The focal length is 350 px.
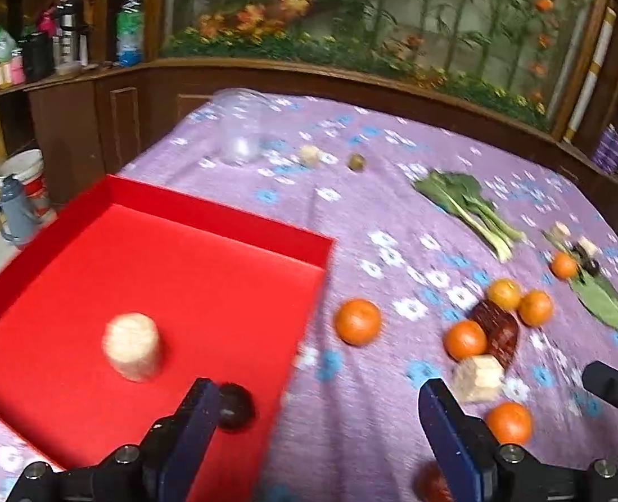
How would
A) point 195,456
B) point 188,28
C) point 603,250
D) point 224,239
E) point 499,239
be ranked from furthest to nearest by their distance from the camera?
point 188,28, point 603,250, point 499,239, point 224,239, point 195,456

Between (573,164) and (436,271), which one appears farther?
(573,164)

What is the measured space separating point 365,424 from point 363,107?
1.293m

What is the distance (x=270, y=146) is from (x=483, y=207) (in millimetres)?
312

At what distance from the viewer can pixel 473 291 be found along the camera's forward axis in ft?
0.996

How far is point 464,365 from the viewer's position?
0.217 m

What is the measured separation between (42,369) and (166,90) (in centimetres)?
139.6

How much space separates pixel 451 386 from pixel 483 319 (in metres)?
0.068

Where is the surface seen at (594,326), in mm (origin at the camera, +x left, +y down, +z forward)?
(-336, 77, 297)

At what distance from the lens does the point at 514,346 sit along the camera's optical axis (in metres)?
0.219

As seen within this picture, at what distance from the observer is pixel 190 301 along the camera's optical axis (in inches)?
9.63

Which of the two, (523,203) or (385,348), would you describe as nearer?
(385,348)

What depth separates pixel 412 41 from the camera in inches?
46.14

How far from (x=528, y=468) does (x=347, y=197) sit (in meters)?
0.366

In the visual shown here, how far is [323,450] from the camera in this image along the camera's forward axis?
17.6 cm

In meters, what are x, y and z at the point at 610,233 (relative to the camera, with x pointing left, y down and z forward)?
(-0.613, -0.059, 0.508)

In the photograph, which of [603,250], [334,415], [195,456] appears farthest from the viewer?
[603,250]

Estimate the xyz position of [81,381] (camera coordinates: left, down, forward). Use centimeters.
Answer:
(14.8, 7.9, 17.6)

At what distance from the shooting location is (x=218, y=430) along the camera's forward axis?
0.571 ft

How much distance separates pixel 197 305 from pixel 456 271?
0.787ft

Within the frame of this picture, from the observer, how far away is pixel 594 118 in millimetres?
1162

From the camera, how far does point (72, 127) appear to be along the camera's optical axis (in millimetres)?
1198

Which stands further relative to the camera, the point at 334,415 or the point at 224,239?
the point at 224,239
